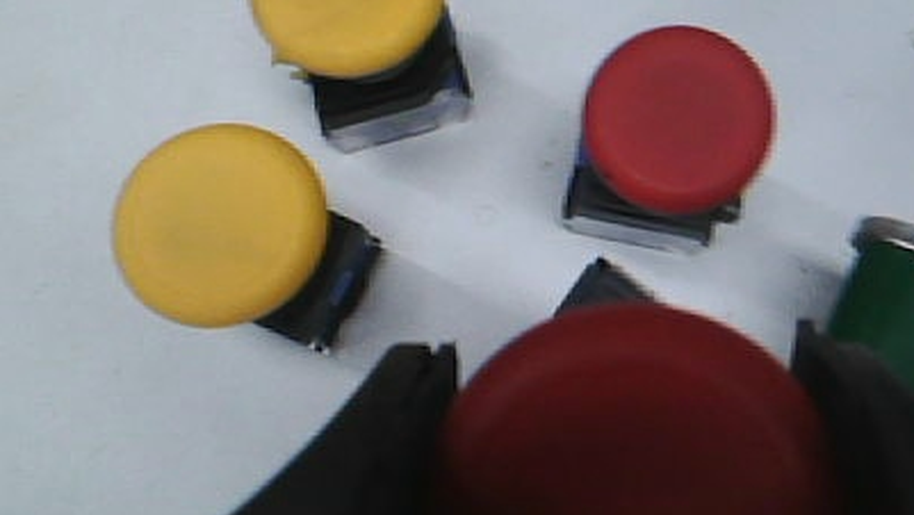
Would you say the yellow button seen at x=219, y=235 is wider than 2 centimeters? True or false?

true

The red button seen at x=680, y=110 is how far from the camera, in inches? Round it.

about 9 inches

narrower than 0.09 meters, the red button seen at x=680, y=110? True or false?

true

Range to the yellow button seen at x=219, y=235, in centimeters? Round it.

about 20 centimeters

